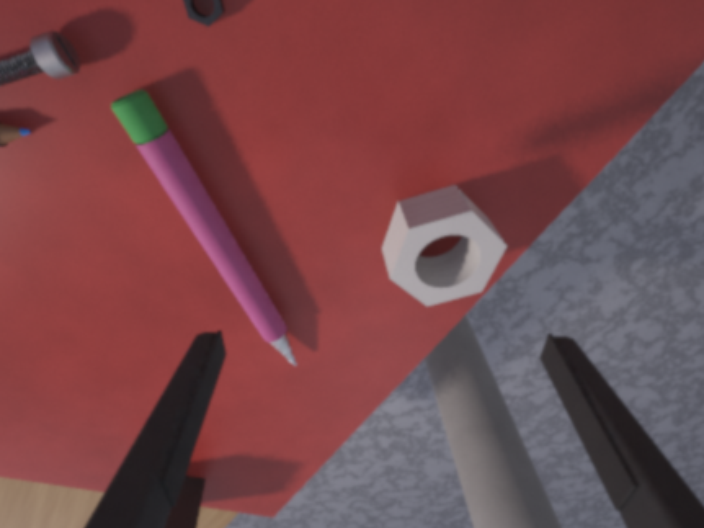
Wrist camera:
Prompt: Depth ordering question: the nut seen at (448,267) in front of the marker seen at (200,213) relative to the camera?
Response: no

Prompt: Does the bolt seen at (41,58) fall at a range of less than 6 centimetres from the camera?
Response: no

Prompt: Check which of the spot at (660,286) and the spot at (420,291) is farther from the camera.
Response: the spot at (660,286)

Prompt: closer to camera: the spot at (141,93) or the spot at (414,419)?
Response: the spot at (141,93)

